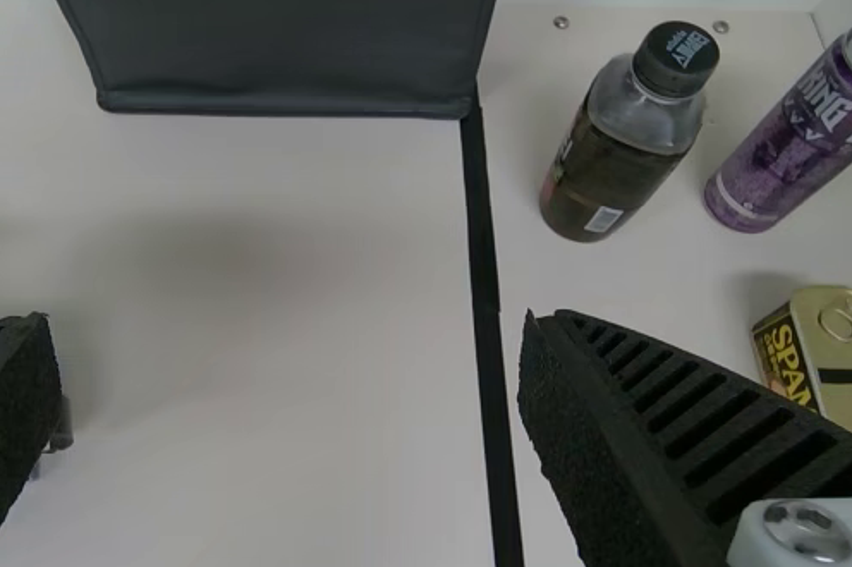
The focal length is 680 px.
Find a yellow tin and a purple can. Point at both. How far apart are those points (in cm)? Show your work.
Yellow tin: at (835, 349), depth ≈ 41.6 cm
Purple can: at (809, 126), depth ≈ 40.6 cm
Gap in the image plane ≈ 13.9 cm
Depth gap = 41.6 - 40.6 = 1.0 cm
Total distance = sqrt(gap in the image plane^2 + depth gap^2) = sqrt(13.9^2 + 1.0^2) = 13.9 cm
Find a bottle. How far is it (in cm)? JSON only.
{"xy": [624, 143], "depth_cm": 39.4}
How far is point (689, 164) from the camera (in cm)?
52.9
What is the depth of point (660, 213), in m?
0.509
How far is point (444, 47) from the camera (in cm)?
48.3
